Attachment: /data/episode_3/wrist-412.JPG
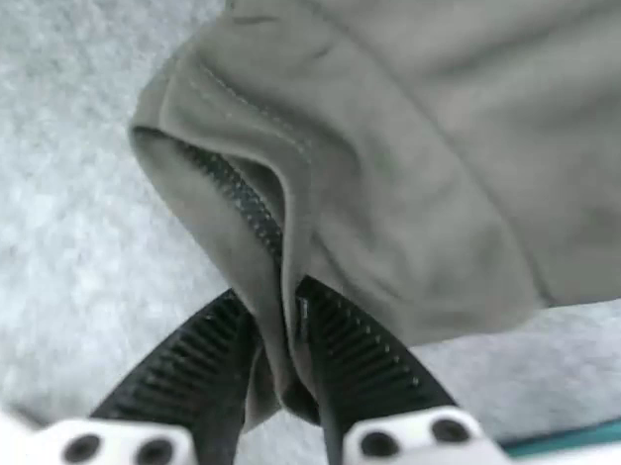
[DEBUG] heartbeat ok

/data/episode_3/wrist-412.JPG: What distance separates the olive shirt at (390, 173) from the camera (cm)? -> 13.6 cm
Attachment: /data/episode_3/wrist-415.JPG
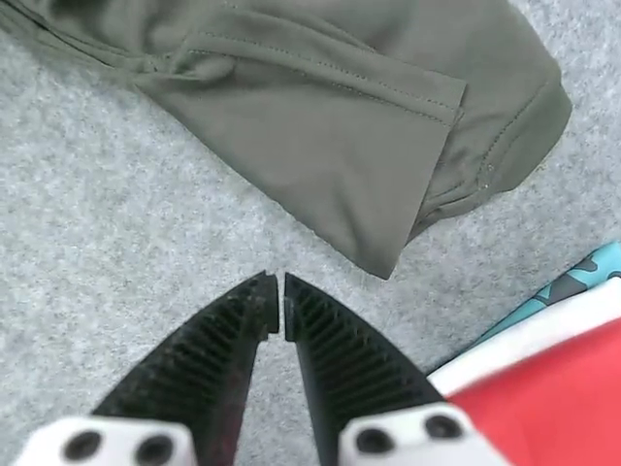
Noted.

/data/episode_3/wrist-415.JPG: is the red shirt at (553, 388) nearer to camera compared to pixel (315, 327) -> No
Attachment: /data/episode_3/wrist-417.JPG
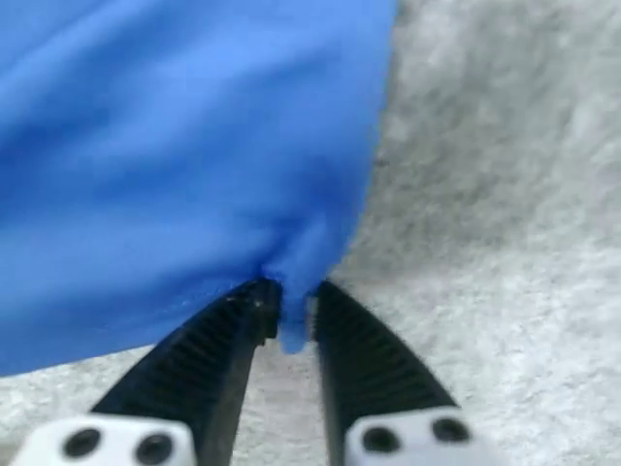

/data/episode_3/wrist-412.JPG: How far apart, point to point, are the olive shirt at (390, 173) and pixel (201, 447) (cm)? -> 9.1 cm
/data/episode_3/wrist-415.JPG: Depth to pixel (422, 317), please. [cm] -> 23.9 cm
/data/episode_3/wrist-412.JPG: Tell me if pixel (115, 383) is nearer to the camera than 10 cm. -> No
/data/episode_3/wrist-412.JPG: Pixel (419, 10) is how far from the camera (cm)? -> 11.7 cm
